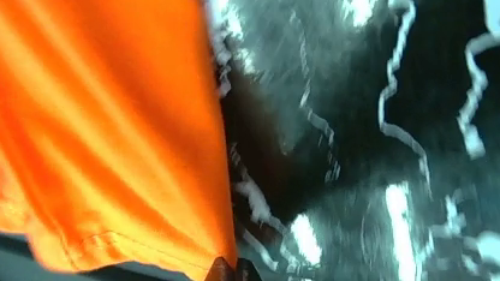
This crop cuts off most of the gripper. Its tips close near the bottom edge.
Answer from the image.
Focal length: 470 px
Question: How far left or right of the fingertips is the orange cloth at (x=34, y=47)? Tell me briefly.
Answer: 5.7 cm left to line up with the orange cloth.

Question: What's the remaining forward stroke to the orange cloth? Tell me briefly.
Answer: The orange cloth is 4.1 cm ahead.

